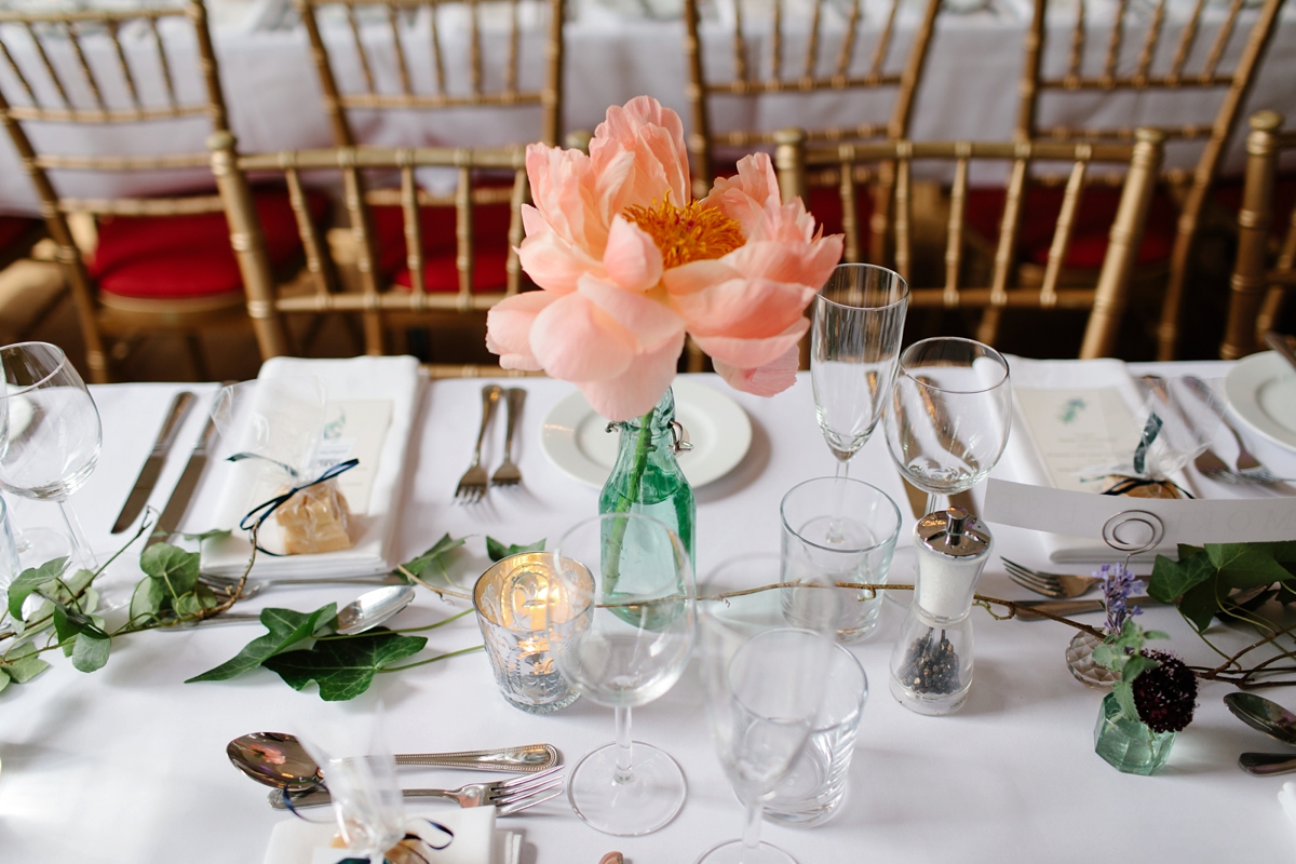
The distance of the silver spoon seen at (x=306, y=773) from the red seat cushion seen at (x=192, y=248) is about 1261 millimetres.
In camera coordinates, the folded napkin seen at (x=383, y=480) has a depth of 1072 millimetres.
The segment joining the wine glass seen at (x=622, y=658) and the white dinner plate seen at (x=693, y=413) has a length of 398 millimetres.
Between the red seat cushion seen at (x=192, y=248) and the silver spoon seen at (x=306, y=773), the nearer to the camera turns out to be the silver spoon.
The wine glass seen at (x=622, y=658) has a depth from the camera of 793 millimetres.
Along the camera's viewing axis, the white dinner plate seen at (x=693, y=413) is 1159 millimetres out.
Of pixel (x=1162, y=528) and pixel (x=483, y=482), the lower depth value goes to pixel (x=1162, y=528).
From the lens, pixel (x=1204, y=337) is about 2402 millimetres away.
